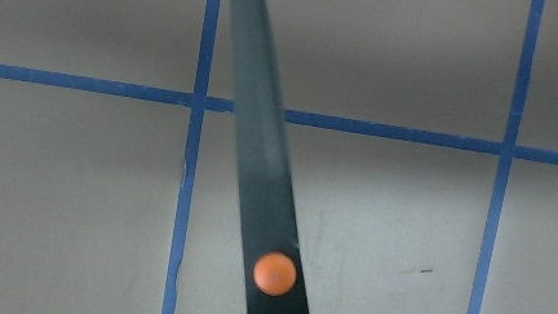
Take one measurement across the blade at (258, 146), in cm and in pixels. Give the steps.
Physical size ≈ 1.3 cm
Edge pixels: (237, 149), (286, 143)
Size in pixels = √((286 - 237)² + (149 - 143)²) = 49 px
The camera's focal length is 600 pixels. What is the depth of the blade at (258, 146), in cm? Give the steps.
Distance = focal length · physical size / size in pixels = 600 · 1.3 / 49 = 15.9 cm
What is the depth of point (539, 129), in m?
0.457
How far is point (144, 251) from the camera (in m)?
0.455
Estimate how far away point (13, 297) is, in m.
0.455
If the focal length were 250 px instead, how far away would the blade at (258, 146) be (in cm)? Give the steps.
Distance = focal length · physical size / size in pixels = 250 · 1.3 / 49 = 6.6 cm
